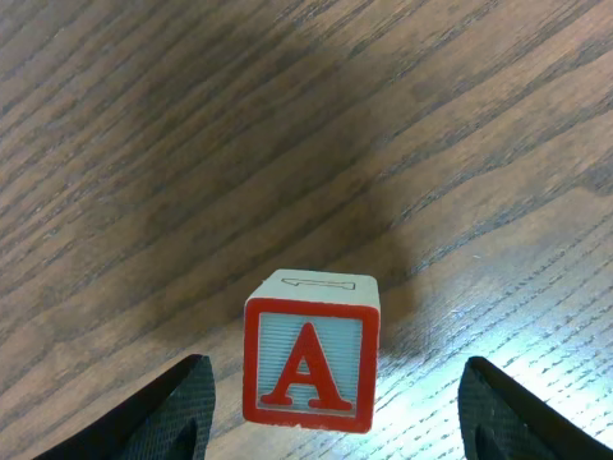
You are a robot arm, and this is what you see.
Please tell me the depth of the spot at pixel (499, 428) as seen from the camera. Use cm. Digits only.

7.1

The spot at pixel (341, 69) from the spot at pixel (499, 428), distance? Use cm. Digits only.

9.3

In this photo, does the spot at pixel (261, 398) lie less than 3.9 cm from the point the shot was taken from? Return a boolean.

false

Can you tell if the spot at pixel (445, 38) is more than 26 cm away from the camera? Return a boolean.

false

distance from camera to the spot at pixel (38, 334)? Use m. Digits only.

0.133

